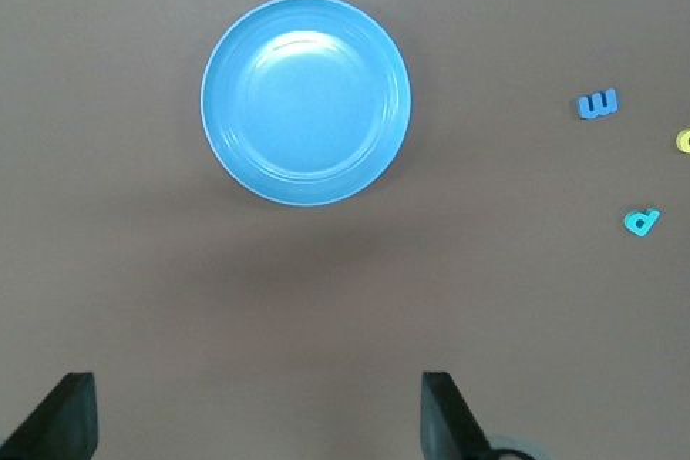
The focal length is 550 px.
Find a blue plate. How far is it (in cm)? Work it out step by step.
Pixel: (305, 84)
Edge pixels: (201, 100), (410, 100)
Apparent size = 410 - 201 = 209 px
True size ~ 19.7 cm
Distance = focal length * true size / apparent size = 550 * 19.7 / 209 = 51.8 cm
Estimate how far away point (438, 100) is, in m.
0.546
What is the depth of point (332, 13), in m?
0.512
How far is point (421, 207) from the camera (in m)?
0.568
